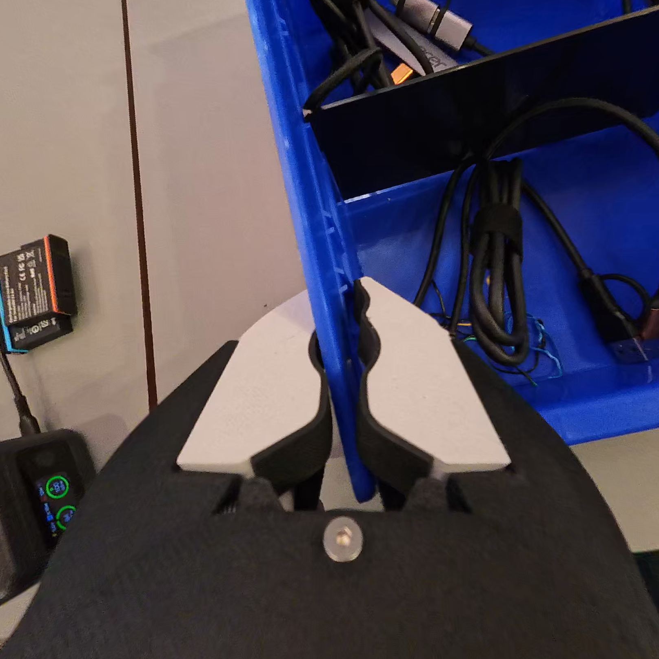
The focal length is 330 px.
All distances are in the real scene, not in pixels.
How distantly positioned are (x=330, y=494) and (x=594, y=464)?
0.140 meters

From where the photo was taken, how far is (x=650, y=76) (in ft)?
0.441

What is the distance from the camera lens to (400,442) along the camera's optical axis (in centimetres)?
6.7

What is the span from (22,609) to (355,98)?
34.3 cm

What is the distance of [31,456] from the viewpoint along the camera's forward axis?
19.7 cm

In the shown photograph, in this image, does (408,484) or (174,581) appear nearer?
(174,581)

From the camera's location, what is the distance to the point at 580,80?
130 millimetres

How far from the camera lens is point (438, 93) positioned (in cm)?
12.5

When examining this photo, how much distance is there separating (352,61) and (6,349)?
278mm

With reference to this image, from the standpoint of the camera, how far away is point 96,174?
250 mm

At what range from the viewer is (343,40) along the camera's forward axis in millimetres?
172

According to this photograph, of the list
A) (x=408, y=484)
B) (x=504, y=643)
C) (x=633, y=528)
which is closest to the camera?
(x=504, y=643)

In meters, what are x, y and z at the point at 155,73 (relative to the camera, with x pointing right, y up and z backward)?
(-0.129, 0.194, -0.243)

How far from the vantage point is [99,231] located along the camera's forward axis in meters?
0.245

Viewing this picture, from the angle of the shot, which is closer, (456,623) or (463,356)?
(456,623)

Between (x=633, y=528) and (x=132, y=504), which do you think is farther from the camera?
(x=633, y=528)

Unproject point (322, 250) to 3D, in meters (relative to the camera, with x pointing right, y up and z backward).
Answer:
(-0.002, 0.027, -0.108)

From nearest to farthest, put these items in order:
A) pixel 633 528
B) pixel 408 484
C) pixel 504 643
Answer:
pixel 504 643 < pixel 408 484 < pixel 633 528

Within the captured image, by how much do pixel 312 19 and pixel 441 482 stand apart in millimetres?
279

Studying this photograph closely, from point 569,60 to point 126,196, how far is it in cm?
27.4

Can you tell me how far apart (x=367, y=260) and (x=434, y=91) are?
0.091m

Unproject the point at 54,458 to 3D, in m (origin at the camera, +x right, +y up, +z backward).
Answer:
(-0.160, -0.074, -0.207)

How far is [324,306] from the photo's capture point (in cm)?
9.9
